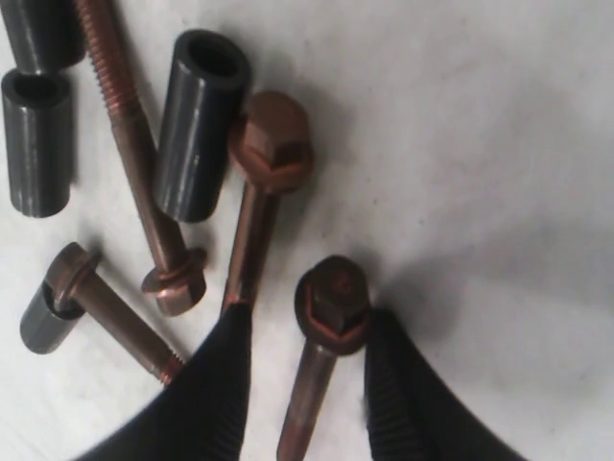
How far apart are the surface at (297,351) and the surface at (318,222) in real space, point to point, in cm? 4.7 centimetres.
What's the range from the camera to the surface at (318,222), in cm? 11.6 centimetres.
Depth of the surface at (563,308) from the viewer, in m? 0.099 metres.
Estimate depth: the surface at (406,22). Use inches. 3.4 inches.
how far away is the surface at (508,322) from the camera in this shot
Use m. 0.106 metres.
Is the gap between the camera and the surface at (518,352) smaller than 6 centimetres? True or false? False.
